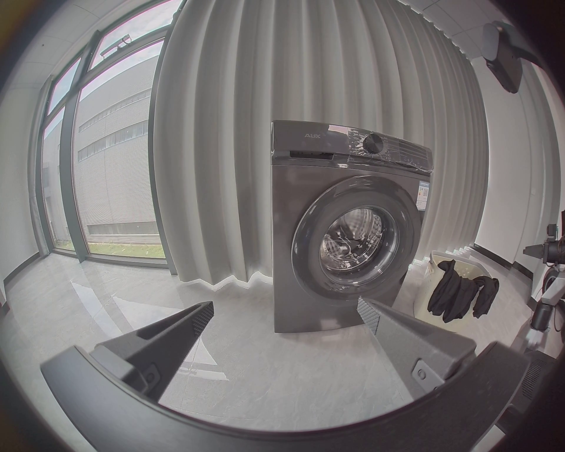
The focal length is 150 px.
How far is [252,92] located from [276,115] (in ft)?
0.628

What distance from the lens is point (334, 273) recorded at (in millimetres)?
562

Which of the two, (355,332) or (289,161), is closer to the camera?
(289,161)

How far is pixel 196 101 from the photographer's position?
0.578m

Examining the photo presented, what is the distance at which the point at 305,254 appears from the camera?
0.448m

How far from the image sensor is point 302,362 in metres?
0.496

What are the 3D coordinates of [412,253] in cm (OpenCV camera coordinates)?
(48.7, 10.5, 46.2)

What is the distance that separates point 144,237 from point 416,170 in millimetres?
1858

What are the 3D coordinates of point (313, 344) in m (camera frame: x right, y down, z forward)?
(0.141, 0.535, 0.575)

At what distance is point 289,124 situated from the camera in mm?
365

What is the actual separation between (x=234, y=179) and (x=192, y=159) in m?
0.255

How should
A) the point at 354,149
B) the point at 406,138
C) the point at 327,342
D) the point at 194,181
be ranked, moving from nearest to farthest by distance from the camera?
the point at 354,149 → the point at 327,342 → the point at 194,181 → the point at 406,138

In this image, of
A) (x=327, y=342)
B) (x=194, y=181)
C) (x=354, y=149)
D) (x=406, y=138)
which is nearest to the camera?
(x=354, y=149)

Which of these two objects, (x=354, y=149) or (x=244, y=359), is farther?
(x=244, y=359)

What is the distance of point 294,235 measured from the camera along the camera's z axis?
1.420 feet

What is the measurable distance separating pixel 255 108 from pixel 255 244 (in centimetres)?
78.2

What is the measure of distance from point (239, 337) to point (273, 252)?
1.591ft

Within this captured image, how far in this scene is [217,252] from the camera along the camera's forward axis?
2.927ft

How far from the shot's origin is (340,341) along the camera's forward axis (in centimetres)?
58.0

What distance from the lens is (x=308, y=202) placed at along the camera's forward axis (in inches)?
17.03

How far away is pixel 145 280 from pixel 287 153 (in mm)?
1329

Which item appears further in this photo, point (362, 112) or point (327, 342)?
point (362, 112)

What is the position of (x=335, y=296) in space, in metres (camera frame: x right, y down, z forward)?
(0.198, 0.263, 0.520)
